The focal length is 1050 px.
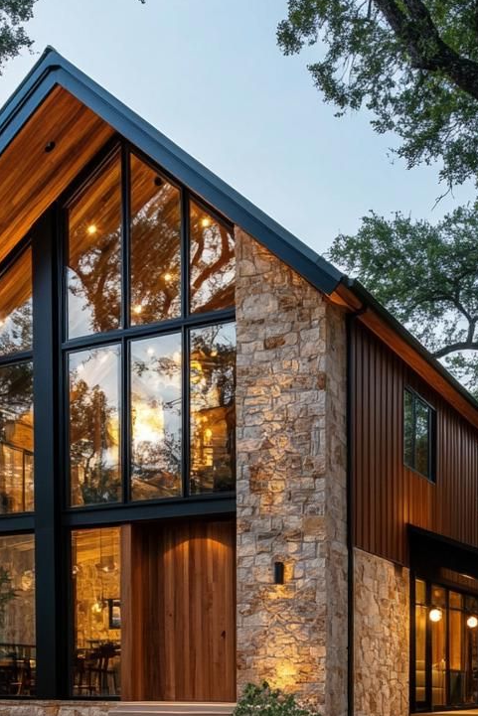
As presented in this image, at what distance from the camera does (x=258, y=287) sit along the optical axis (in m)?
12.6

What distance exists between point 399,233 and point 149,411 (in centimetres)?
1079

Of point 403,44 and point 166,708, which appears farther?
point 166,708

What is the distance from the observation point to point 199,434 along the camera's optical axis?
513 inches

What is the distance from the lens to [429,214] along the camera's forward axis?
73.2 feet

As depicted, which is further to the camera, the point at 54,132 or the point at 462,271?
the point at 462,271

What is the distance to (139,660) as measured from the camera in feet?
43.2

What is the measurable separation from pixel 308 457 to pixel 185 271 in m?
3.16

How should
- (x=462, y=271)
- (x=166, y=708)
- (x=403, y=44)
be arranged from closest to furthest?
(x=403, y=44) → (x=166, y=708) → (x=462, y=271)

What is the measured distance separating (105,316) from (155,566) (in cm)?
341

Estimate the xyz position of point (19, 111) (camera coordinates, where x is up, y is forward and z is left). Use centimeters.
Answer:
(319, 1383, 286)

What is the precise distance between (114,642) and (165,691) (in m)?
0.90

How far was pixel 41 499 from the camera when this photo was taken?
1396 centimetres

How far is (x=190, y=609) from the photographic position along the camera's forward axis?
43.2 ft

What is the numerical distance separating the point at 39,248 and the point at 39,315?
0.96 meters

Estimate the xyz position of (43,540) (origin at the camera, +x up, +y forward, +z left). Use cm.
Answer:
(-244, 1382, 261)

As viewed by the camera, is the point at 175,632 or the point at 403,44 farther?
the point at 175,632

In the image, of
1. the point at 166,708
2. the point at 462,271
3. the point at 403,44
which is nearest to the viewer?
the point at 403,44

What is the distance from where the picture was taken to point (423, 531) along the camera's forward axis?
49.2ft

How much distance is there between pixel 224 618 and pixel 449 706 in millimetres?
5984

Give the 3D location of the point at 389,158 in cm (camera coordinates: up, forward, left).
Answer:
(273, 1485, -205)

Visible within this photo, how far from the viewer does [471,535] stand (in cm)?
1951

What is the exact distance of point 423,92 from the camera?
13330 mm
